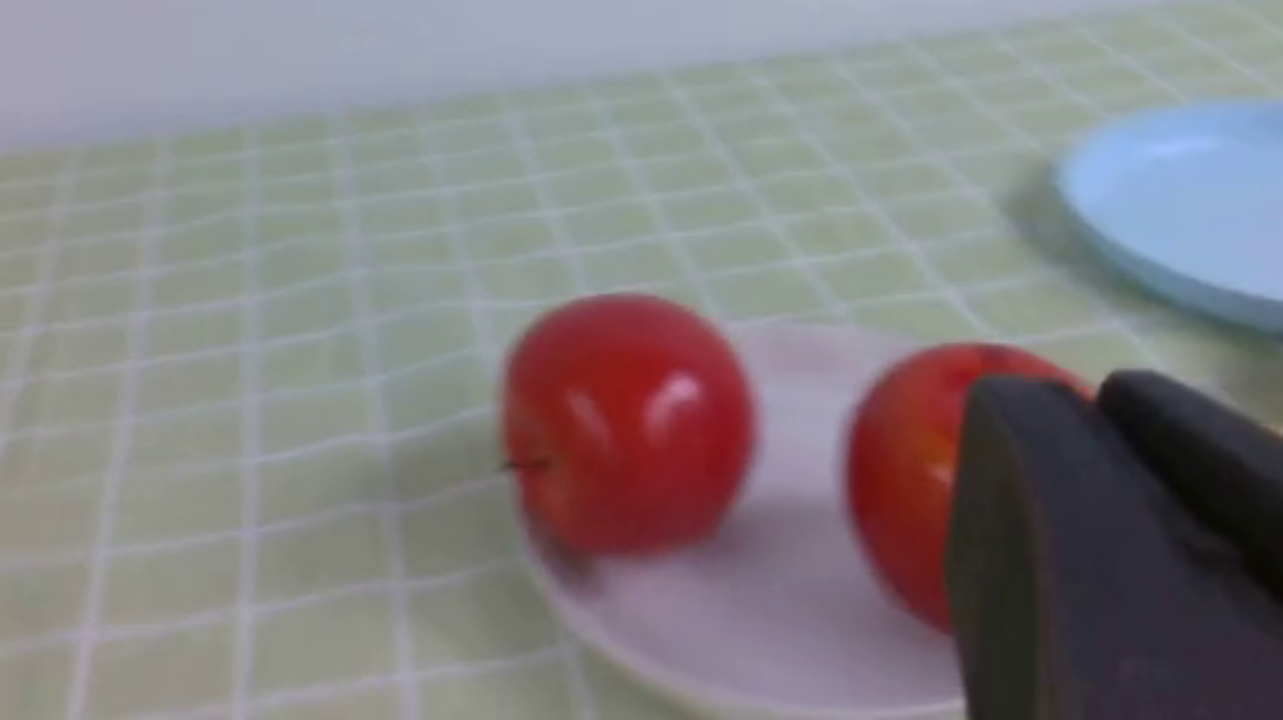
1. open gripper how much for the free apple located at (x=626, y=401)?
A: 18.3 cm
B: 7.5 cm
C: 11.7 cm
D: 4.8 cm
B: 7.5 cm
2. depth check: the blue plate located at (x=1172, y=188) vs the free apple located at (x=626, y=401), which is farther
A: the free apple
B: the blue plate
B: the blue plate
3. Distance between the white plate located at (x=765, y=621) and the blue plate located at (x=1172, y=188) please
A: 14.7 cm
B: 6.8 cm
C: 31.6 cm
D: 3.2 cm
C: 31.6 cm
